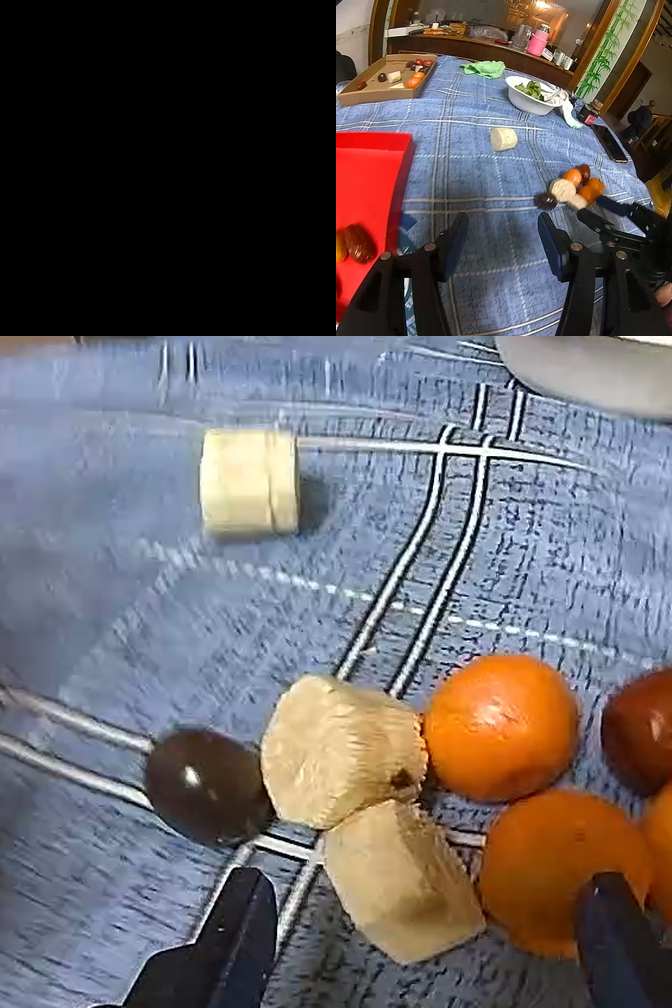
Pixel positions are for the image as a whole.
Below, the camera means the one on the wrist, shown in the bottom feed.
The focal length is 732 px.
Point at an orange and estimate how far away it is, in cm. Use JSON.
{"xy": [560, 870], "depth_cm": 12.9}
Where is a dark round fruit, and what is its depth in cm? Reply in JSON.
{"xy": [204, 786], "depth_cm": 14.8}
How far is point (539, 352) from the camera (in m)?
0.280
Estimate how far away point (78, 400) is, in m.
0.311
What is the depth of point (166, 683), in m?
0.192
